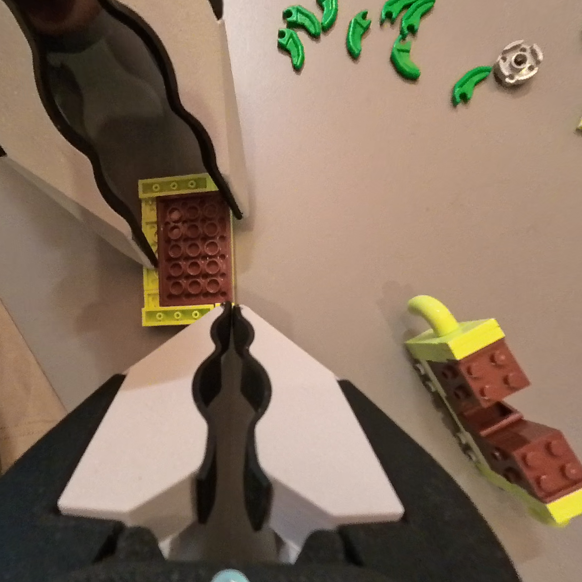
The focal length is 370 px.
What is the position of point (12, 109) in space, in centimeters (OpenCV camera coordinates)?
(-8.5, -5.4, 10.6)

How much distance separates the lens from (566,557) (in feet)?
0.512

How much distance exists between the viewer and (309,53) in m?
0.183

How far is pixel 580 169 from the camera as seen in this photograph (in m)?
0.181

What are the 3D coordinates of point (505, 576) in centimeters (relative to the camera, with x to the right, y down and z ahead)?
(3.2, 4.4, 5.6)

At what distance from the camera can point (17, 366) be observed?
0.626 feet

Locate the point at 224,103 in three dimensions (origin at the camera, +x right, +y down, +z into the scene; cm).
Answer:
(-2.5, -6.1, 13.0)

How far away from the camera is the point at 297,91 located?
181 millimetres

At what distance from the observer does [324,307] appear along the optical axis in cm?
16.7

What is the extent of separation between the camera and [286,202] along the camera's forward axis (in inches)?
6.81

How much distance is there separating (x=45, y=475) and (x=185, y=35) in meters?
0.126

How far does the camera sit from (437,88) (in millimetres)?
184

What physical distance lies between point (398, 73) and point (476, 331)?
0.396 feet

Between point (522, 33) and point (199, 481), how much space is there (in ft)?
0.714

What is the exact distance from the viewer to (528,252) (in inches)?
6.88
